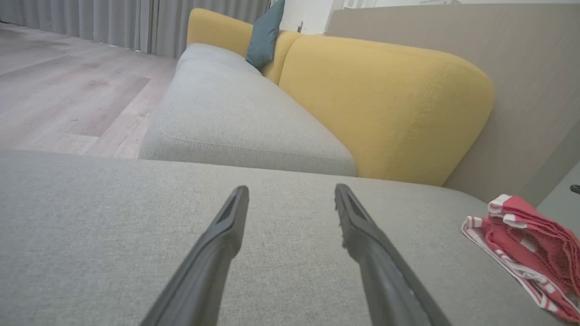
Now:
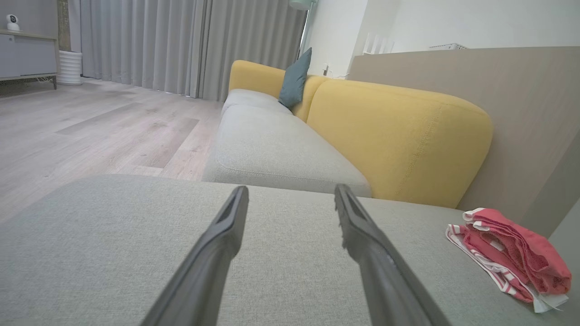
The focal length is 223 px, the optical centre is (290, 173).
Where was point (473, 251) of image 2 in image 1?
[498, 252]
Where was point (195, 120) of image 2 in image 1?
[146, 79]
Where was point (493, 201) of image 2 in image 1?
[484, 179]
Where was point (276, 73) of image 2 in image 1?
[242, 27]
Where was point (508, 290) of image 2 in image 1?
[548, 305]
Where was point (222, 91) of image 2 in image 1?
[179, 47]
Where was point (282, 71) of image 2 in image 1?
[250, 25]
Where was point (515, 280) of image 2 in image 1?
[557, 292]
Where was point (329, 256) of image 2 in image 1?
[327, 290]
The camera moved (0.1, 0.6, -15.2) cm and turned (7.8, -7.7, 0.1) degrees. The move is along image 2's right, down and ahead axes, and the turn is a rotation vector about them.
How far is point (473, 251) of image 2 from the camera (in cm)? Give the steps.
Same point in image 1: (498, 252)
Lens distortion: too large to triangulate
Depth ≈ 39.6 cm
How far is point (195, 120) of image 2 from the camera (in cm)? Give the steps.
Same point in image 1: (146, 79)
Lens distortion: small
With the camera's turn undone = (146, 79) rotated by (-7.8, 7.7, -0.1) degrees = (190, 118)
Shift in x = 190 - 195 = -5 px, too small to triangulate
Depth ≈ 219.5 cm
